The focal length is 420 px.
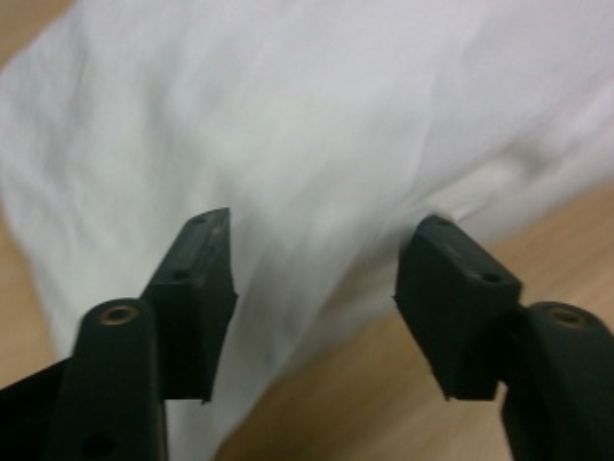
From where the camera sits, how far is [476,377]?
0.263 feet

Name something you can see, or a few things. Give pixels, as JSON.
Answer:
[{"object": "cloth", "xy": [330, 145]}]

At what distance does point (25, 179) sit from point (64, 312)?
0.270 ft

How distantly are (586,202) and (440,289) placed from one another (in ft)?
0.429

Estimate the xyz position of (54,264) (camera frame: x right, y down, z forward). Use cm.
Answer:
(-11.8, 1.6, 18.5)

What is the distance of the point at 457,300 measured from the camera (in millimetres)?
80

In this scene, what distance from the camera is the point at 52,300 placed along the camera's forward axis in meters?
0.178

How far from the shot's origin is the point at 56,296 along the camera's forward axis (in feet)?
0.584

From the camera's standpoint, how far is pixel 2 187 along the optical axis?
211mm

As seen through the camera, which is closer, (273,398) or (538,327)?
(538,327)

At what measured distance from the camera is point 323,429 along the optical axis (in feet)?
0.495

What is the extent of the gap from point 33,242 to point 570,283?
0.233m

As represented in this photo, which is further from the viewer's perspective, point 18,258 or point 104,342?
point 18,258

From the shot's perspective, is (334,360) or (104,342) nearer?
(104,342)

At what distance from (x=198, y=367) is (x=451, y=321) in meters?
0.049

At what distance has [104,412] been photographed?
0.050m

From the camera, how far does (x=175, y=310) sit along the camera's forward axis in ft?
0.242

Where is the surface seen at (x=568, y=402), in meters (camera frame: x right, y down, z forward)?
(0.034, 0.022, 0.056)
